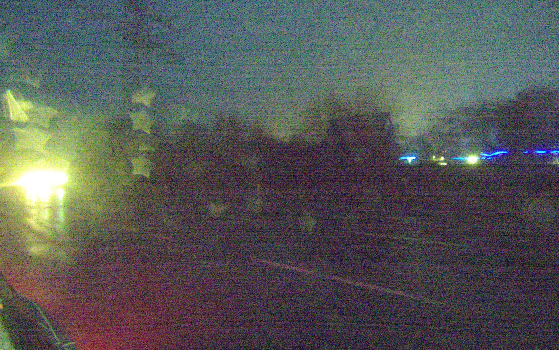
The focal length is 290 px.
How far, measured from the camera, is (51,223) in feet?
34.8

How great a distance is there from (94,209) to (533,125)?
86.1 feet

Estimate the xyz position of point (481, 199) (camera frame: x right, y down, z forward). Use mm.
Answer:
(12950, 1540, 18242)

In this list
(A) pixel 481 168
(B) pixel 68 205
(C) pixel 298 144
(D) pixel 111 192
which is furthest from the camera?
(D) pixel 111 192

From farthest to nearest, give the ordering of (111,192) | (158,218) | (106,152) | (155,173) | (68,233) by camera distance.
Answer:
(106,152)
(155,173)
(111,192)
(158,218)
(68,233)

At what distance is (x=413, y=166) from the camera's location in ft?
73.6

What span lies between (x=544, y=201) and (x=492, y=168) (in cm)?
402

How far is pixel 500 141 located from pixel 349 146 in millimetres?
10240

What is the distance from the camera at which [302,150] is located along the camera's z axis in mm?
27995

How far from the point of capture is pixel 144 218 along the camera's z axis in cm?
1150

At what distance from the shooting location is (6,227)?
31.8 ft

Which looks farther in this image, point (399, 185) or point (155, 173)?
point (155, 173)

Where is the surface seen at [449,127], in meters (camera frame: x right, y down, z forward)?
(12.49, -3.25, 20.76)

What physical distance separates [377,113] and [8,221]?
76.0 feet

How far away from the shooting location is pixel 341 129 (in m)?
26.1

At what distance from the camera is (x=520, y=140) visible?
1807 centimetres

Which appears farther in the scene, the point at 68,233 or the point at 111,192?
the point at 111,192

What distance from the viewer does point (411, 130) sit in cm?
2258

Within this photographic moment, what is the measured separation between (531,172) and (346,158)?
1250 cm

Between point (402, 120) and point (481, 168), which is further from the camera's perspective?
point (402, 120)

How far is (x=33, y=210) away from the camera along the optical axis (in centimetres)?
1550

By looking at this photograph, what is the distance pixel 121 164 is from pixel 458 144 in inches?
2218

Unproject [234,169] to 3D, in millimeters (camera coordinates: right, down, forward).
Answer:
(-4457, -539, 31657)
